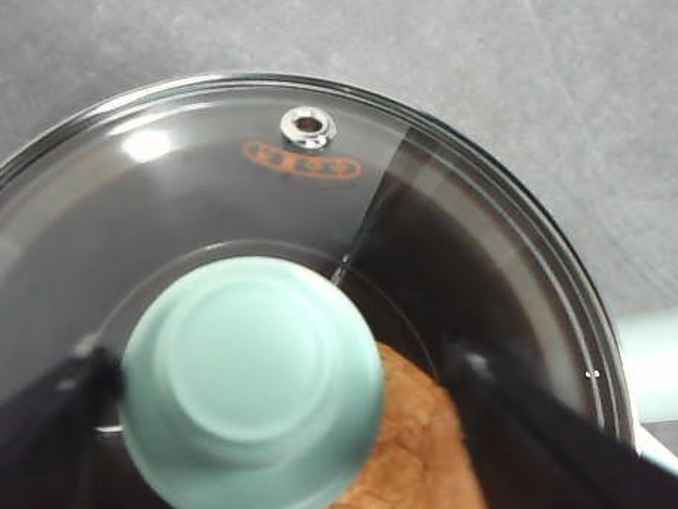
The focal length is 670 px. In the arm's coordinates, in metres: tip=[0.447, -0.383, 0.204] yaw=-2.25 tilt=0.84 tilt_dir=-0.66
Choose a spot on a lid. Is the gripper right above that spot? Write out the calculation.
Lid: at (180, 176)
Going straight down, the gripper lands at: (284, 365)
Gap right in the picture ≈ -0.027 m
Gap up in the picture ≈ 0.059 m
Picture right, in the arm's axes = (cos(yaw), sin(yaw)) = (cos(-2.25), sin(-2.25)) = (-0.628, -0.778)
Picture up, in the arm's axes = (-sin(yaw), cos(yaw)) = (0.778, -0.628)
Move = gap right * picture right + gap up * picture up = -0.027 * (-0.628, -0.778) + 0.059 * (0.778, -0.628) = (0.063, -0.016) m
New position = tip + move = (0.447, -0.383) + (0.063, -0.016) = (0.510, -0.399) m
Distance to move = sqrt(0.063^2 + (-0.016)^2) = 0.065 m
Lined up (within 0.02 m)? 0.065 >= 0.02, so no
